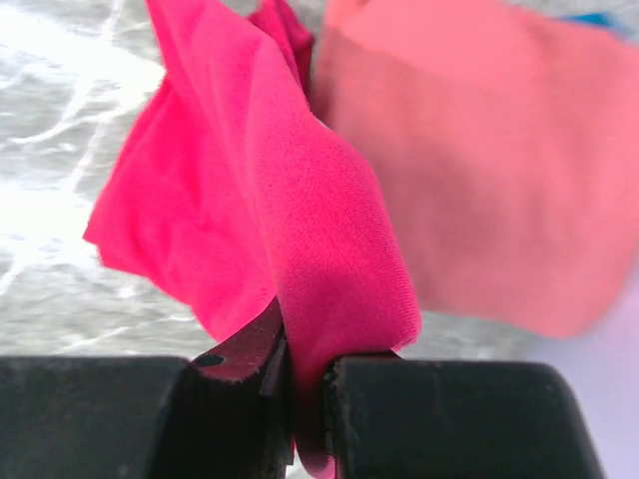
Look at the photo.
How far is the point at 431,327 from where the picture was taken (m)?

About 0.341 m.

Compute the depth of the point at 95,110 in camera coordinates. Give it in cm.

About 25.1 cm.

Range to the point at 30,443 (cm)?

About 3.0 cm.

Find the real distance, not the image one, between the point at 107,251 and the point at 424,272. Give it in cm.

About 21.4 cm.

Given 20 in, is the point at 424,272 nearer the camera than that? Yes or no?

Yes.

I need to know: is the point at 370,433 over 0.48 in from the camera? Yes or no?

Yes.

